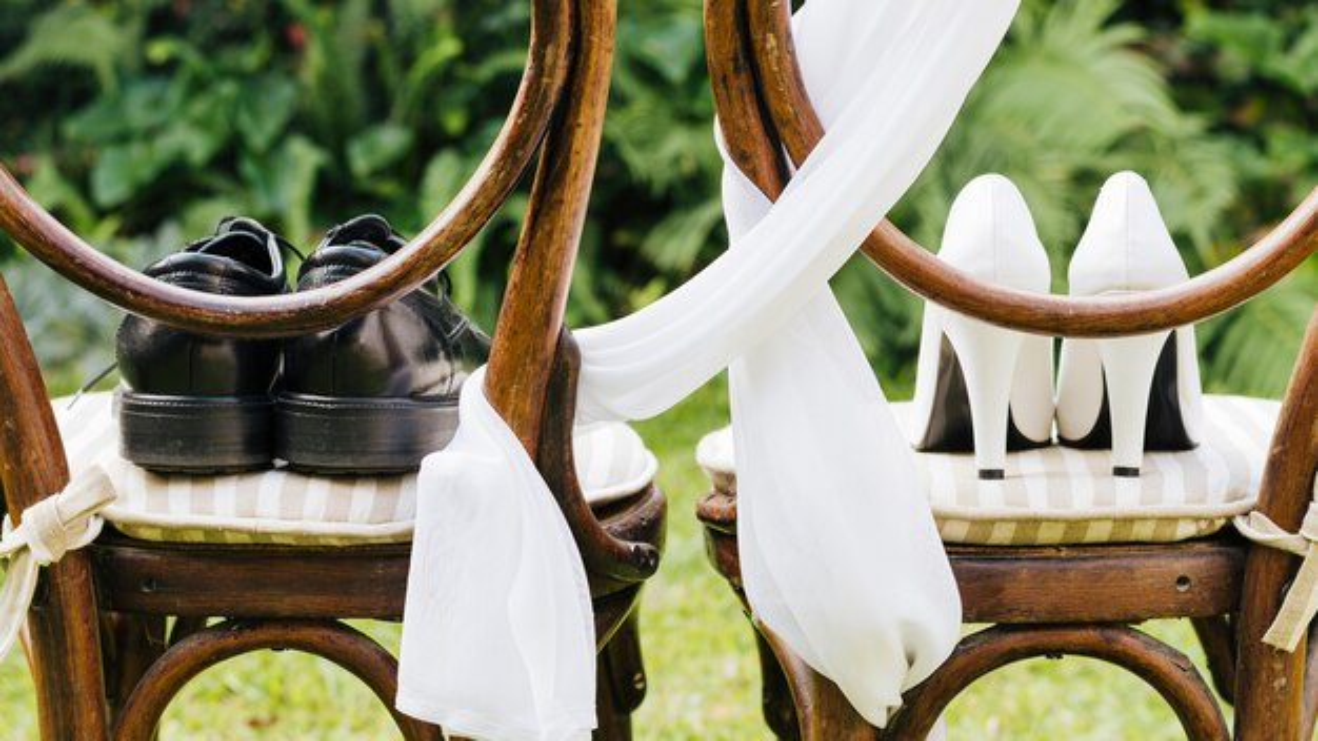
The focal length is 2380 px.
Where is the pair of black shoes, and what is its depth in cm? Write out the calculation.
Position in the image: (293, 379)
Edges: (125, 379), (487, 354)
Size in pixels = √((487 − 125)² + (379 − 354)²) = 363 px
Real size ≈ 22.4 cm
Distance = focal length × real size / size in pixels = 2380 × 22.4 / 363 = 146.9 cm
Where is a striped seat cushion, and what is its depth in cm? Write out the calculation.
Position in the image: (302, 495)
Edges: (74, 474), (651, 478)
Size in pixels = √((651 − 74)² + (478 − 474)²) = 577 px
Real size ≈ 35.4 cm
Distance = focal length × real size / size in pixels = 2380 × 35.4 / 577 = 146.0 cm
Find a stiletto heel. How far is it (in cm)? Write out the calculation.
Position in the image: (1127, 367)
Edges: (1125, 173), (1131, 476)
Size in pixels = √((1131 − 1125)² + (476 − 173)²) = 303 px
Real size ≈ 18.7 cm
Distance = focal length × real size / size in pixels = 2380 × 18.7 / 303 = 146.9 cm
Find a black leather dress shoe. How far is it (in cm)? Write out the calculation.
Position in the image: (373, 369)
Edges: (350, 472), (401, 236)
Size in pixels = √((401 − 350)² + (472 − 236)²) = 241 px
Real size ≈ 14.8 cm
Distance = focal length × real size / size in pixels = 2380 × 14.8 / 241 = 146.2 cm
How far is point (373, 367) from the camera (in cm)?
145.7
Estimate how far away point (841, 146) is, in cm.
136.9
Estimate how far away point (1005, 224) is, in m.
1.445
